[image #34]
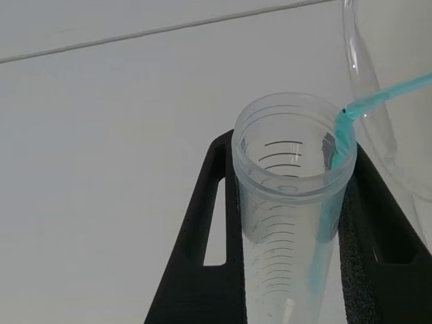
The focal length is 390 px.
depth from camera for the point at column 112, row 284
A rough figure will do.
The point at column 112, row 284 sits 35 centimeters from the camera.
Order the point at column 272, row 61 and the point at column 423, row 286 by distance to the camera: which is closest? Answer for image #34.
Between the point at column 272, row 61 and the point at column 423, row 286, the one more in the foreground is the point at column 423, row 286.
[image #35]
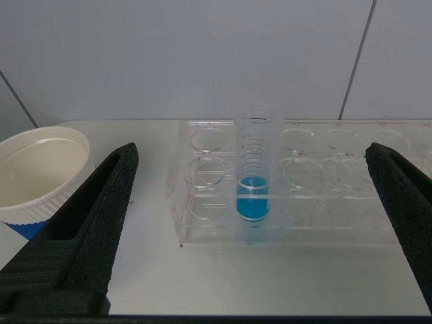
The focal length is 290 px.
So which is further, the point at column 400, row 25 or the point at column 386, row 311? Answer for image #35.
Seen from the camera, of the point at column 400, row 25 and the point at column 386, row 311 the further one is the point at column 400, row 25.
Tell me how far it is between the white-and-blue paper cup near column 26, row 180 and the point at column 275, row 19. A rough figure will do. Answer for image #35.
Measured in 3D, the distance from the white-and-blue paper cup near column 26, row 180 to the point at column 275, row 19 is 26 centimeters.
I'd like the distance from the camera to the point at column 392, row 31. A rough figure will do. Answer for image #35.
The distance from the camera to the point at column 392, row 31 is 28 centimeters.
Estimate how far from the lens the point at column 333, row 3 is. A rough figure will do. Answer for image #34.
The distance from the camera to the point at column 333, row 3 comes out to 40 centimeters.
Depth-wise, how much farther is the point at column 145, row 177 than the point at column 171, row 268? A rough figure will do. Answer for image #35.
Along the optical axis, the point at column 145, row 177 is offset behind the point at column 171, row 268 by 8 centimeters.
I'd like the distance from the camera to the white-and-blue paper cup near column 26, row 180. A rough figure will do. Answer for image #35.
The white-and-blue paper cup near column 26, row 180 has a depth from the camera of 24 centimeters.
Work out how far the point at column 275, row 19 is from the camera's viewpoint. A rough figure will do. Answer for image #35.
The point at column 275, row 19 has a depth from the camera of 28 centimeters.
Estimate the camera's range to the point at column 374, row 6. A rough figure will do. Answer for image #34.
By my estimate, the point at column 374, row 6 is 35 centimeters from the camera.
